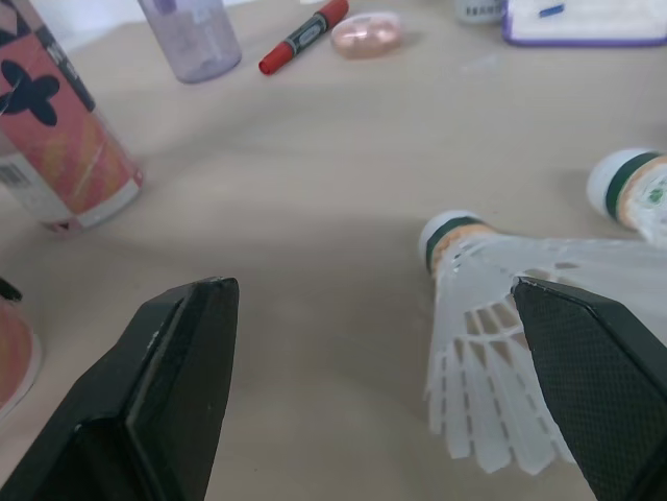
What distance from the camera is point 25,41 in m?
0.18

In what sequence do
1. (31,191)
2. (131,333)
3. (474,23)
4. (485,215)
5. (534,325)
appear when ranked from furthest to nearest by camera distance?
(474,23)
(31,191)
(485,215)
(534,325)
(131,333)

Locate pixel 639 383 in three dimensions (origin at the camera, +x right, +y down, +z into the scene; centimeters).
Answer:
(4.5, 1.9, 6.0)

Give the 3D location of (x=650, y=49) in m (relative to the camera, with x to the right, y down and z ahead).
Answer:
(0.183, -0.117, 0.233)

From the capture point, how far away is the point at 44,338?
0.18m

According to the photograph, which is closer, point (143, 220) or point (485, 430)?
point (485, 430)

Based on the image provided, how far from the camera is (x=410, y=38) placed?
0.34 metres

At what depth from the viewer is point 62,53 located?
8.08 inches

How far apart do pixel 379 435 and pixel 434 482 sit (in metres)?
0.02

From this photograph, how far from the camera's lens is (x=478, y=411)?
112 millimetres

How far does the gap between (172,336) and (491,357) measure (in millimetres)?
95

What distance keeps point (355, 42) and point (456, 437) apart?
0.986 ft

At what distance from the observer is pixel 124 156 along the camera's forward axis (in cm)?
23.9

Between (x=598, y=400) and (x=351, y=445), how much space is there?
0.07 meters

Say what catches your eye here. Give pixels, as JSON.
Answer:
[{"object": "shuttlecock", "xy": [479, 314]}]

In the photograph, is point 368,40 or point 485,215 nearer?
point 485,215

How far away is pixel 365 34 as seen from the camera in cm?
31.4

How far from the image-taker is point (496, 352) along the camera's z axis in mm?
123
